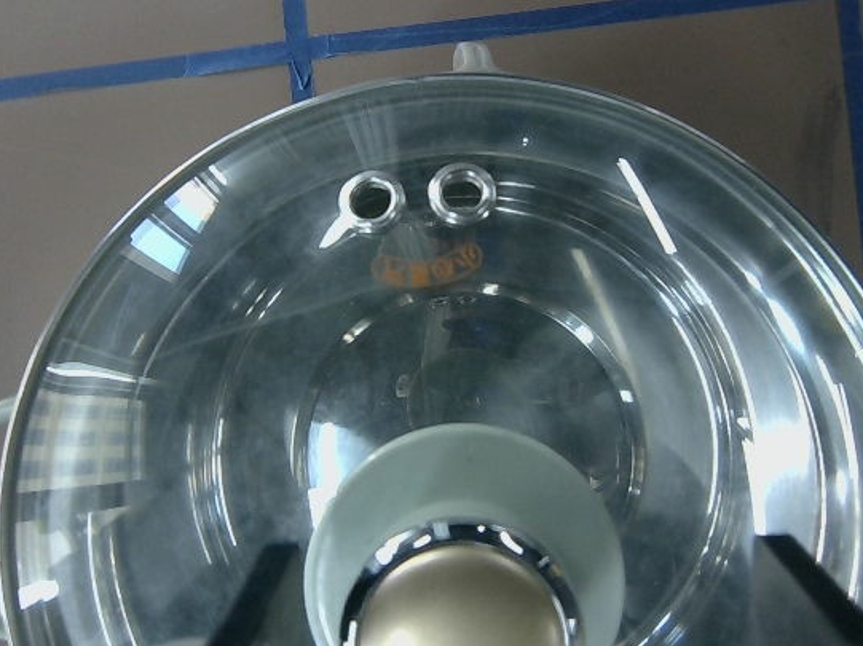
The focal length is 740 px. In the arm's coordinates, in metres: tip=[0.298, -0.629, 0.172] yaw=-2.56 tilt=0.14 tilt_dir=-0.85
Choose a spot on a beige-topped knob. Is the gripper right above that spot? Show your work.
Beige-topped knob: at (460, 603)
Where the gripper would land: (522, 552)
Gap right in the image ≈ -0.012 m
Gap up in the image ≈ 0.002 m
Image right, in the arm's axes = (cos(yaw), sin(yaw)) = (cos(-2.56), sin(-2.56)) = (-0.836, -0.549)
Image up, in the arm's axes = (-sin(yaw), cos(yaw)) = (0.549, -0.836)
Move = gap right * image right + gap up * image up = -0.012 * (-0.836, -0.549) + 0.002 * (0.549, -0.836) = (0.011, 0.005) m
Goal = tip + move = (0.298, -0.629) + (0.011, 0.005) = (0.309, -0.624) m
Length of the move = sqrt(0.011^2 + 0.005^2) = 0.012 m
Lined up (within 0.02 m)? 0.012 < 0.02, so yes
